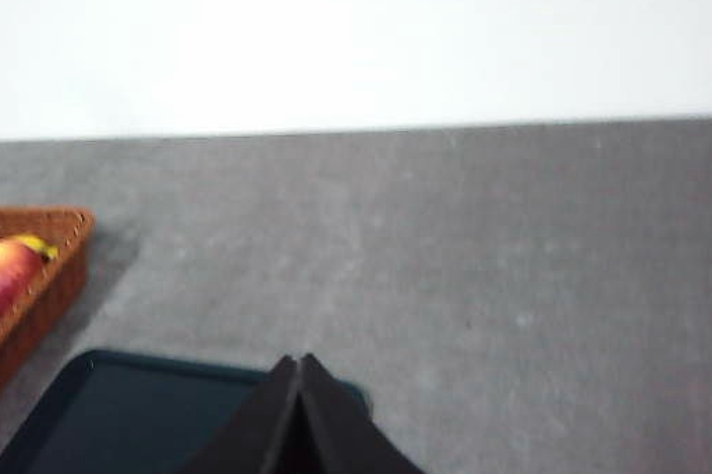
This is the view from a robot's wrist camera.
Would you say the dark tray at (106, 449) is left or right of the gripper?
Left
What's the depth of the dark tray at (106, 449) in this frame? In mm, please. No need to be exact.
461mm
